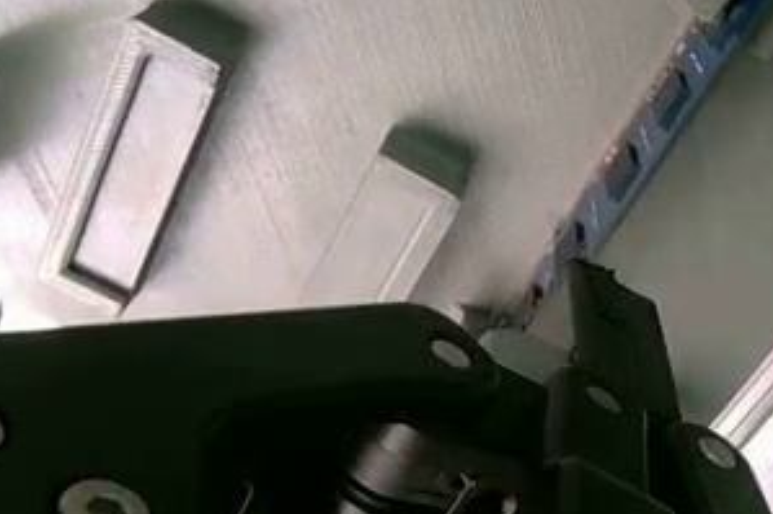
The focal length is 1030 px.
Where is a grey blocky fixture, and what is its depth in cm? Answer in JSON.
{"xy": [179, 47], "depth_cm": 17.4}
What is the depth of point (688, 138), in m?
0.192
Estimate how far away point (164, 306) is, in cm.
21.5
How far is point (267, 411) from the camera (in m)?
0.096
